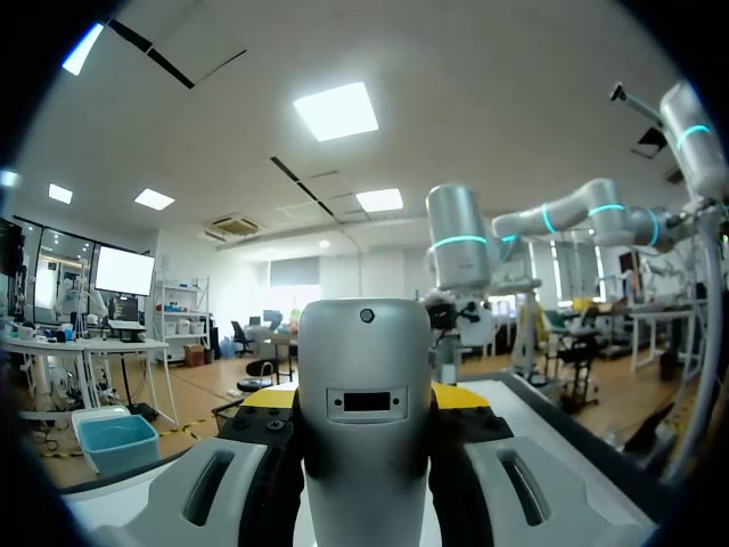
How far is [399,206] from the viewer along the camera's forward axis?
3636mm

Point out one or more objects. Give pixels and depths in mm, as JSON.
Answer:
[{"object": "probe", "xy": [365, 411], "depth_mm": 71}]

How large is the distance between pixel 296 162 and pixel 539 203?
3.778 meters

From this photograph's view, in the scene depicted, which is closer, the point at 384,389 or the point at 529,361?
the point at 384,389

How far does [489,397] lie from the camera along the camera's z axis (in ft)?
1.718

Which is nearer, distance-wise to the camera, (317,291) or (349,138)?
(349,138)

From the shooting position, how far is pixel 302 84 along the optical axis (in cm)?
132.3

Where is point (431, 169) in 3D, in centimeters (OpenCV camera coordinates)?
(73.9, -136.8, 263.7)

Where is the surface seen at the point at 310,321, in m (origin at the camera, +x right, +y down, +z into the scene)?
(-0.020, 0.014, 0.080)

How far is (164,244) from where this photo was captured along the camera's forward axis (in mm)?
3390

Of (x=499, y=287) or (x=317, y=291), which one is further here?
(x=317, y=291)

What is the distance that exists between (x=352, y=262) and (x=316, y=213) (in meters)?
1.648

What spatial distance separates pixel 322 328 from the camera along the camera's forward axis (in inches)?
3.06

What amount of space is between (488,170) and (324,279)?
12.932ft

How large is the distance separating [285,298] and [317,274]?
960 mm

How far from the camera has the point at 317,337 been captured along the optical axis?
0.077 meters

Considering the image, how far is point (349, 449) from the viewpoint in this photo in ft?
0.220

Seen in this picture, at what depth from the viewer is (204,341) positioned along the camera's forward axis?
3.926m
